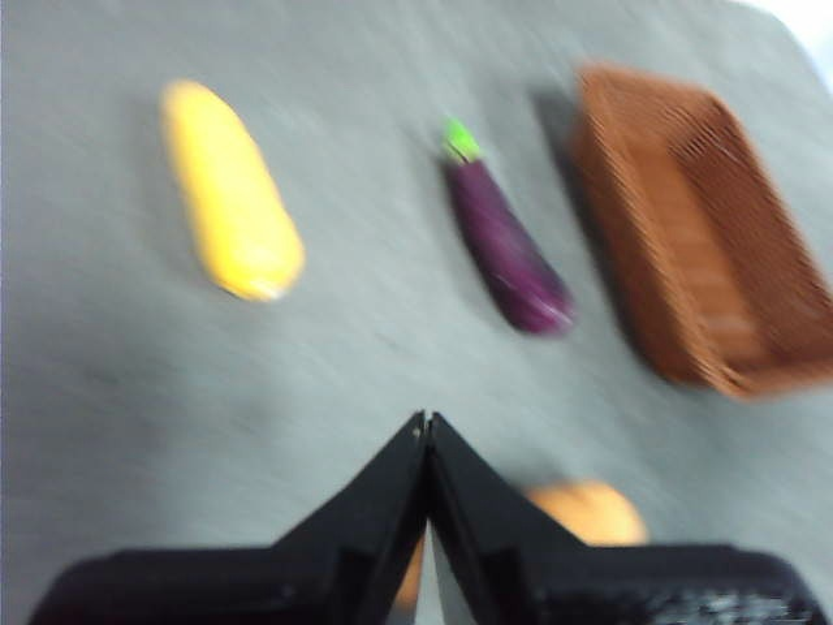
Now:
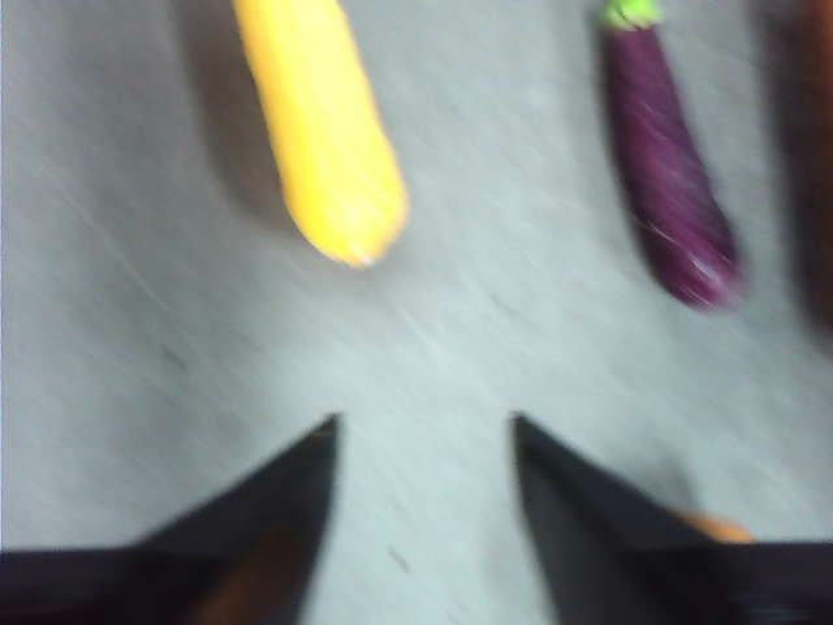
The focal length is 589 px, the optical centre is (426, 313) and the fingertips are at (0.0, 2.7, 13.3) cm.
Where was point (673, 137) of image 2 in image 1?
[504, 222]
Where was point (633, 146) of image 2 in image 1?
[478, 232]
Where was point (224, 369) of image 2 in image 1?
[147, 386]
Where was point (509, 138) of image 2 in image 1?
[384, 231]
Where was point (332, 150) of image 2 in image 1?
[241, 212]
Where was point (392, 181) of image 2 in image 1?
[289, 237]
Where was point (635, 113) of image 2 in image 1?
[475, 211]
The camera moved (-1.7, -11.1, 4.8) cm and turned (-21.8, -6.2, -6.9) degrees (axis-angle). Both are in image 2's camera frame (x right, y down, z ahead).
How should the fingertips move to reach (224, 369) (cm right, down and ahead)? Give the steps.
Same point in image 1: (147, 386)
Lens distortion: small
Corrected for the turn = (147, 386) rotated by (21.8, 6.2, 6.9) degrees = (221, 130)
Disparity in y = 130 - 369 = -239 px
Pixels from centre = 130 - 313 = -183 px
Depth = (focal length * move down - pixels from centre * move ahead) / disparity = (589 * (-11.1) - (-183) * 4.8) / (-239) = (-6537.9 - (-878.4)) / (-239) = -5659.5 / (-239) = 23.7 cm
Right of the camera = (x - centre x) * depth / focal length = (224 - 426) * 23.7 / 589 = -8.1 cm
Down from the camera = (y - centre y) * depth / focal length = (369 - 313) * 23.7 / 589 = 2.3 cm
Offset = (right, down, depth) - fingertips = (-8.1, 2.3, 23.7) - (0.0, 2.7, 13.3) = (-8.1, -0.4, 10.4) cm
Would closing now pinch that exact spot? no
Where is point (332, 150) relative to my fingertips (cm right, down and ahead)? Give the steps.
Same point in image 1: (241, 212)
Lens distortion: small
Corrected for the turn = (241, 212) rotated by (21.8, 6.2, 6.9) degrees = (316, -63)
Disparity in y = -63 - 150 = -213 px
Pixels from centre = -63 - 313 = -376 px
Depth = (focal length * move down - pixels from centre * move ahead) / disparity = (589 * (-11.1) - (-376) * 4.8) / (-213) = (-6537.9 - (-1804.8)) / (-213) = -4733.1 / (-213) = 22.2 cm
Right of the camera = (x - centre x) * depth / focal length = (332 - 426) * 22.2 / 589 = -3.5 cm
Down from the camera = (y - centre y) * depth / focal length = (150 - 313) * 22.2 / 589 = -6.1 cm
Offset = (right, down, depth) - fingertips = (-3.5, -6.1, 22.2) - (0.0, 2.7, 13.3) = (-3.5, -8.8, 8.9) cm
Would closing now pinch that exact spot? no
